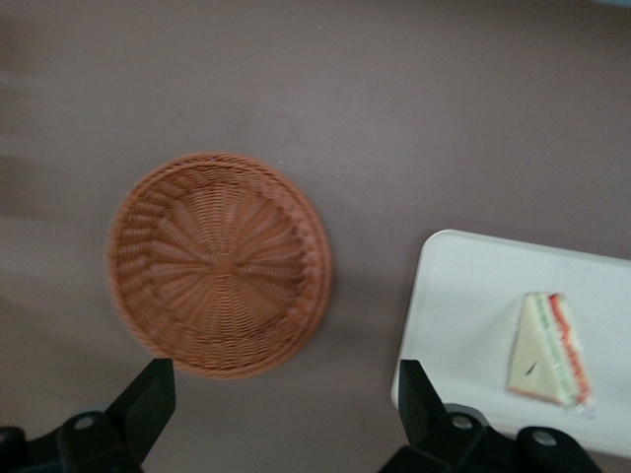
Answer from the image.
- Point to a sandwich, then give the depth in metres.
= (550, 350), 0.522 m
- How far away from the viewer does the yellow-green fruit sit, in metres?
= Yellow-green fruit not found.
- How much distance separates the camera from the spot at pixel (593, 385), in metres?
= 0.525
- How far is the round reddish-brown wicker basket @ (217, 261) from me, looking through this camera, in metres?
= 0.530
